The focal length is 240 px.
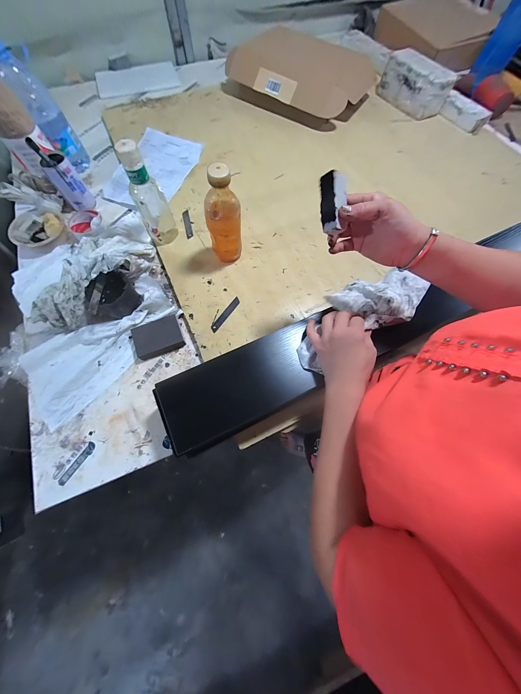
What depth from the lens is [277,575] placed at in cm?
102.3

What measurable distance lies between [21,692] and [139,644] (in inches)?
18.23

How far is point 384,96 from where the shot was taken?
81.7cm

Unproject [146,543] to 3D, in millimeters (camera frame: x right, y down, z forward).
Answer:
(-525, 909, 1092)

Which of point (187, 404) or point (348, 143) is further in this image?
point (348, 143)

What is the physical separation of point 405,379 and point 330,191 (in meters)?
0.26

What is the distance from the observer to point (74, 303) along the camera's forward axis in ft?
1.65

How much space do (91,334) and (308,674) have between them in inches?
56.48

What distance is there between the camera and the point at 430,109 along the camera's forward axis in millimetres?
767

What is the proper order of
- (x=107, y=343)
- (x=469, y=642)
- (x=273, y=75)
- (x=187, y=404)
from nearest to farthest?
(x=469, y=642) < (x=187, y=404) < (x=107, y=343) < (x=273, y=75)

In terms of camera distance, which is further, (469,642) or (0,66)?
(0,66)

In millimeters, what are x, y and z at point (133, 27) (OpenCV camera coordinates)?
(-443, -1114, 823)

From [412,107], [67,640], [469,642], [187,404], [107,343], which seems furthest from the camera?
[67,640]

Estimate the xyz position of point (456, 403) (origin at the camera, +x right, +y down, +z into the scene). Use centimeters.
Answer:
(17.2, 4.9, 20.7)

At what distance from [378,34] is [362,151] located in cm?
78.1

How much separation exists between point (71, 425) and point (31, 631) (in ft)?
4.36

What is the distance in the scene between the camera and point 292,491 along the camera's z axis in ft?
3.77

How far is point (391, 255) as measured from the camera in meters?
0.33

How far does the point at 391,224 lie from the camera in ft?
0.97

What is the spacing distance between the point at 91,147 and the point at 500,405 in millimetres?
1121

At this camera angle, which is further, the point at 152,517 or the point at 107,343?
the point at 152,517

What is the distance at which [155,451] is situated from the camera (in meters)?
0.45

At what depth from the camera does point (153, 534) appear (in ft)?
3.63
